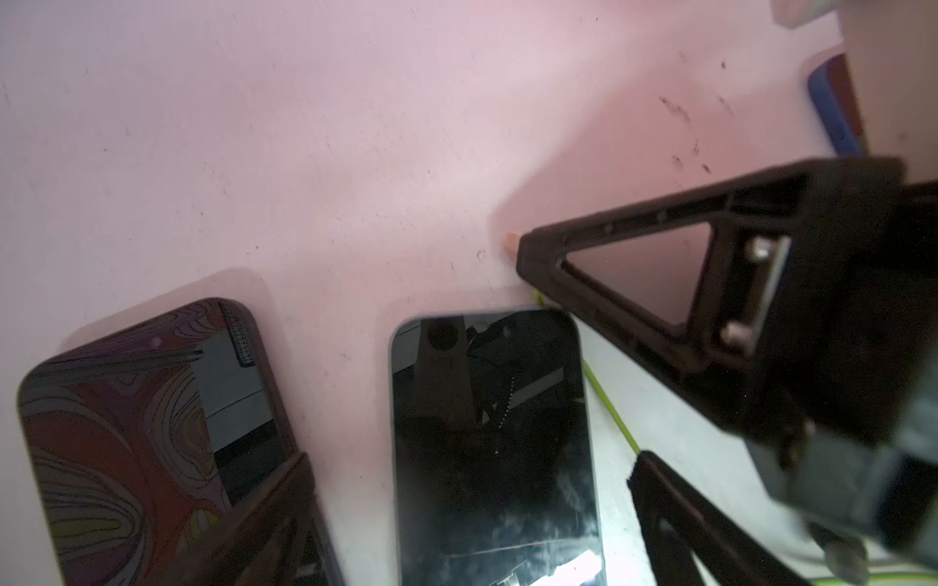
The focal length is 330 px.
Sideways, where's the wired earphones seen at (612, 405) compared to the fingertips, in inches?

2.2 inches right

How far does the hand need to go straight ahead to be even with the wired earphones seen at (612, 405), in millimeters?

35 millimeters

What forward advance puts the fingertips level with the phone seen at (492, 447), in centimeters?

2.1 centimeters

